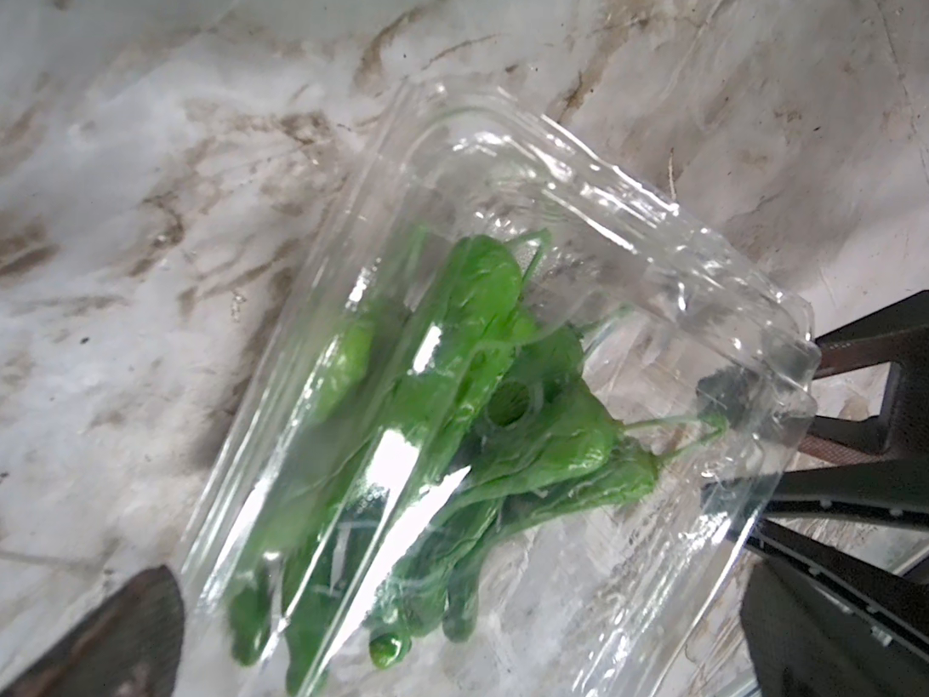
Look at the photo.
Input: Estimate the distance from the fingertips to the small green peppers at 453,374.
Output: approx 1.8 inches
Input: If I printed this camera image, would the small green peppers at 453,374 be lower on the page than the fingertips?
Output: no
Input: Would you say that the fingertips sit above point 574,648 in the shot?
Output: yes
